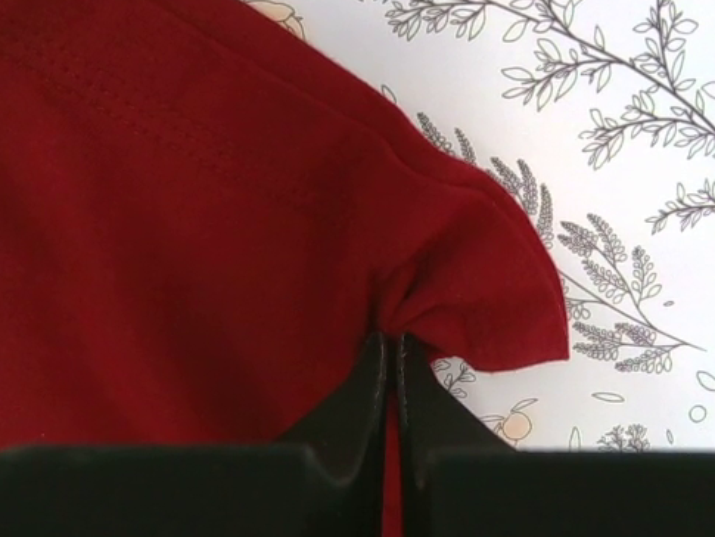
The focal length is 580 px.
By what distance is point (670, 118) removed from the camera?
0.149 meters

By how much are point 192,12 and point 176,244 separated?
0.172 ft

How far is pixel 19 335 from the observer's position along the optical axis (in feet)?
0.477

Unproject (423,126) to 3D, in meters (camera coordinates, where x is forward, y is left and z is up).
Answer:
(0.143, -0.017, 0.035)

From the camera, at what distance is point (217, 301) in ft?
0.482

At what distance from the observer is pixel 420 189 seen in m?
0.139

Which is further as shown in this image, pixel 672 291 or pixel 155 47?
pixel 672 291

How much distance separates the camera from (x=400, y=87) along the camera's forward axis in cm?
14.0

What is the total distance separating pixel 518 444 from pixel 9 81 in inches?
6.35

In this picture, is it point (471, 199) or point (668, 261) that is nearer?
point (471, 199)

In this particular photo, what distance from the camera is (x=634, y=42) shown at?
142 millimetres

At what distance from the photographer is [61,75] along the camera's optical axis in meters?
0.130

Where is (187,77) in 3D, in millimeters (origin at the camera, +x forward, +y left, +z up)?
(131, 38, 42)

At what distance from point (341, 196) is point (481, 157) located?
0.123 ft

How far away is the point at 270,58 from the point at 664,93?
10.1 centimetres

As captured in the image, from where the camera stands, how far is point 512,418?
169 mm

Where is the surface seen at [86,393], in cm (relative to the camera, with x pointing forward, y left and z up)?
(15.1, 6.8, -3.2)

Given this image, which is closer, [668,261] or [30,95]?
[30,95]

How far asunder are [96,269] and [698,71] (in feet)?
0.527

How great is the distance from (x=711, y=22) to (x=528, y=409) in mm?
116

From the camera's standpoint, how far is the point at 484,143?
14.6 centimetres
